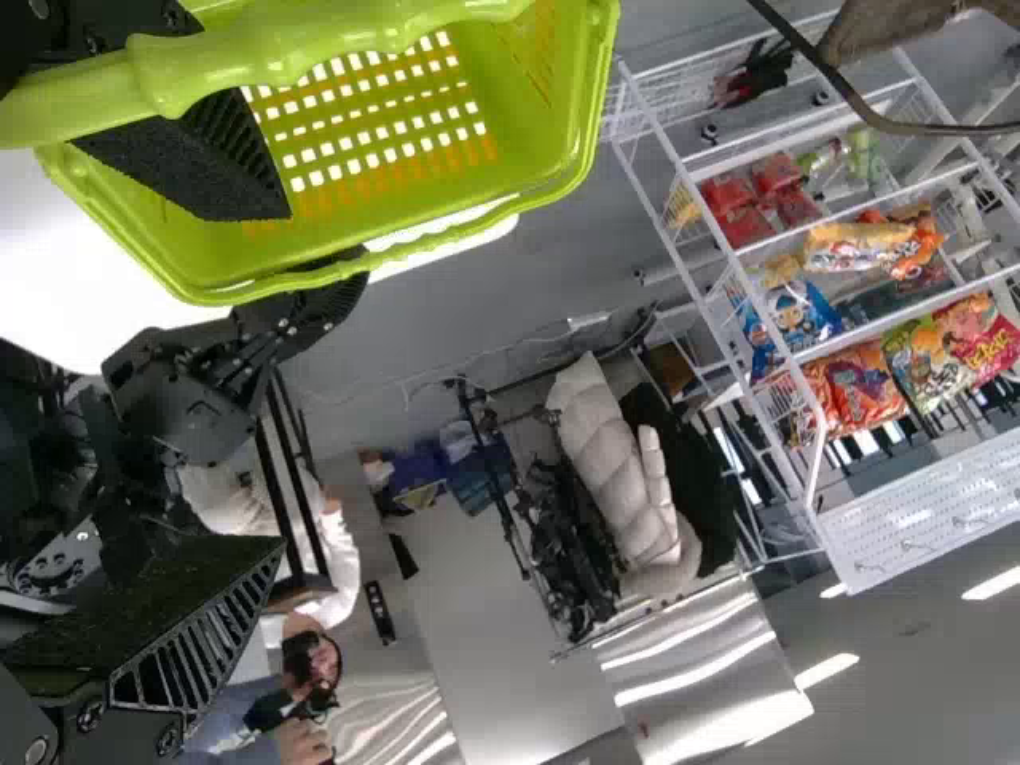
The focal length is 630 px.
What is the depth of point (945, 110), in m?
1.548
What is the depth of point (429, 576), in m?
4.804
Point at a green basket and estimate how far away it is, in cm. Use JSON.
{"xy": [431, 110], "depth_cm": 40.6}
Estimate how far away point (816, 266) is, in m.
1.584
